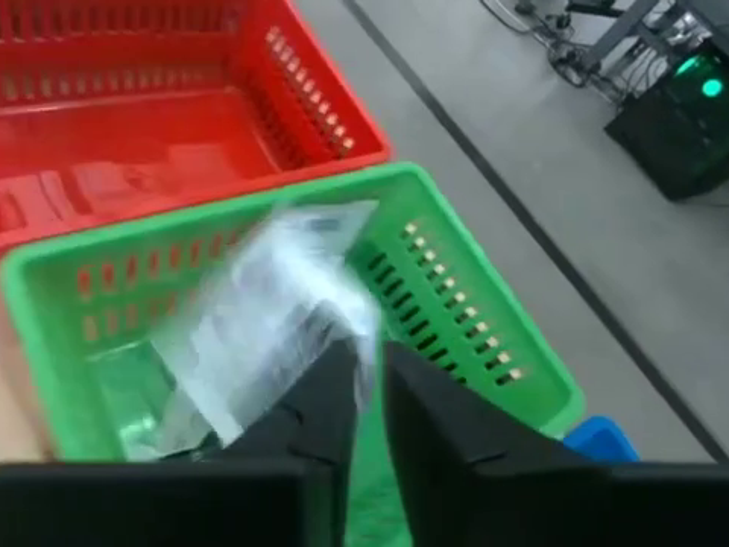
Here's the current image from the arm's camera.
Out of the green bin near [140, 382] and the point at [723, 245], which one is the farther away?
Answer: Looks like the point at [723, 245].
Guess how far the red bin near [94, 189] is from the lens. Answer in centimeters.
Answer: I'd say 19.7cm.
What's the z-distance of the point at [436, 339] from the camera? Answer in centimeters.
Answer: Looks like 21.2cm.
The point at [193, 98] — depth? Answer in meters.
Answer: 0.242m or so.
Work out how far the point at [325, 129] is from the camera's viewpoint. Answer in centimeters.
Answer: The camera is 22.0cm from the point at [325, 129].
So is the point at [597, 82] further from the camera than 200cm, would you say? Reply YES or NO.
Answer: YES
